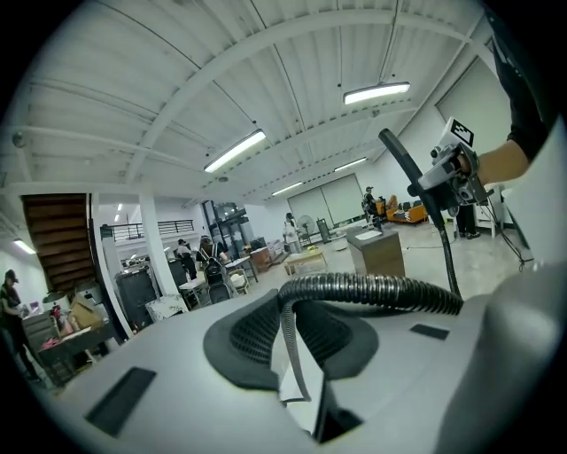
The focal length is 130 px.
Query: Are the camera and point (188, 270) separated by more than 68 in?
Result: yes
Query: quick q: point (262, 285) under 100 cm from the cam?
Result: no
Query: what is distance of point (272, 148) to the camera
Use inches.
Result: I'd say 98 in.
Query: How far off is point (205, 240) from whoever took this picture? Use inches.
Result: That's 80 in.
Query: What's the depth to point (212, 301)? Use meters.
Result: It's 1.72 m away.
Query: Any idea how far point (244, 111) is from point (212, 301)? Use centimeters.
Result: I'd say 275 cm.
